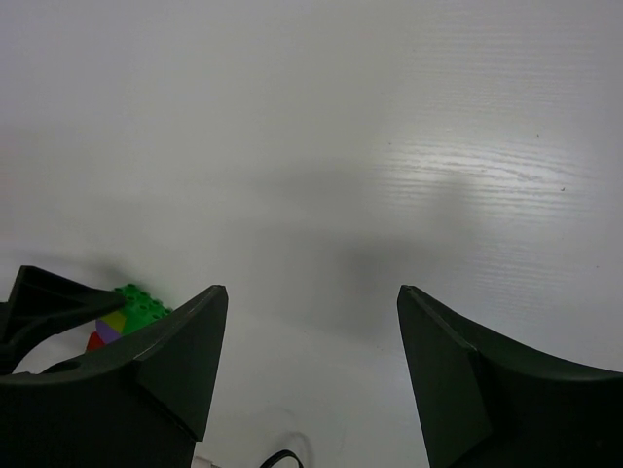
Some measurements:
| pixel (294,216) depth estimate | 318 mm. |
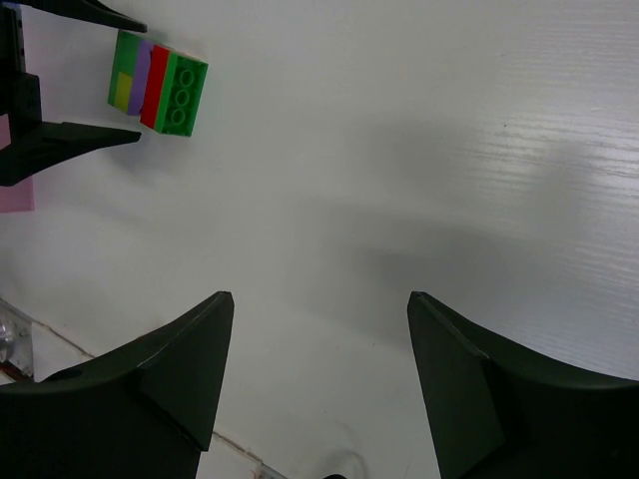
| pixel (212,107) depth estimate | 327 mm. |
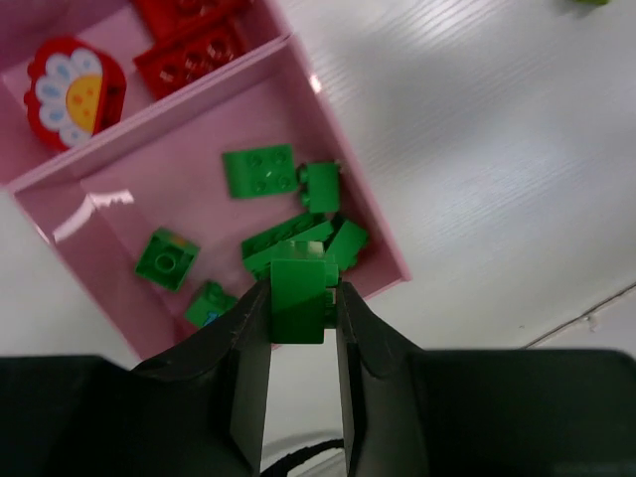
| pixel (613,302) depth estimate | 335 mm. |
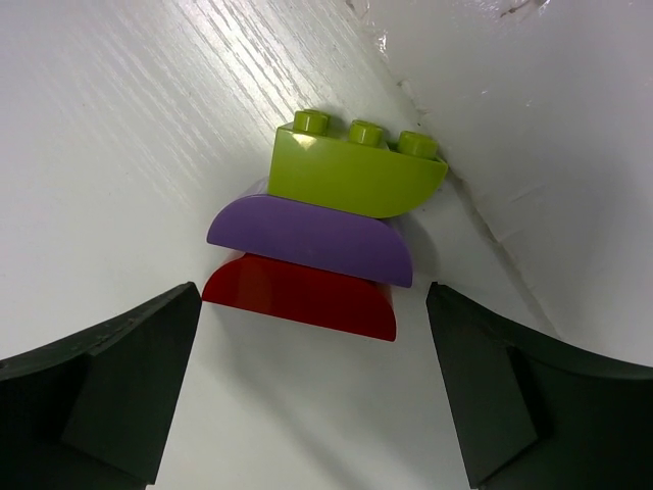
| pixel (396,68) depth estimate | 124 mm. |
